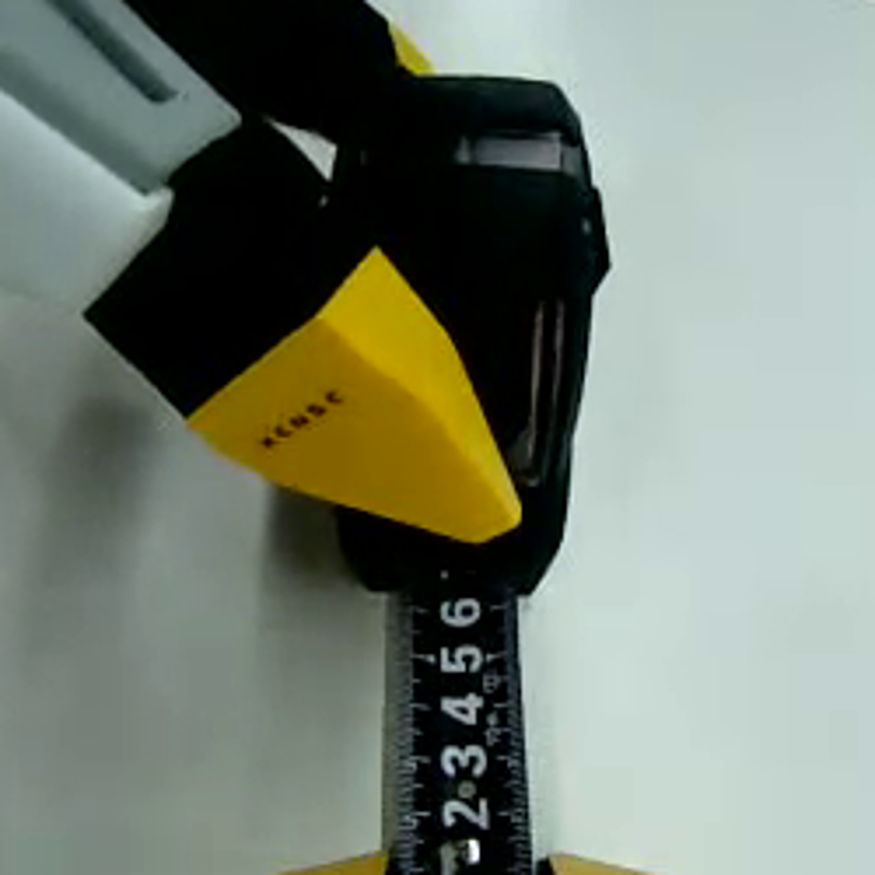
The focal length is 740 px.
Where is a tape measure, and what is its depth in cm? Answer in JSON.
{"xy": [460, 845], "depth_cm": 11.3}
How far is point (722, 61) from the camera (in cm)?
31.5
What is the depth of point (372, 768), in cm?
13.6
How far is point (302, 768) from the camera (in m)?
0.135
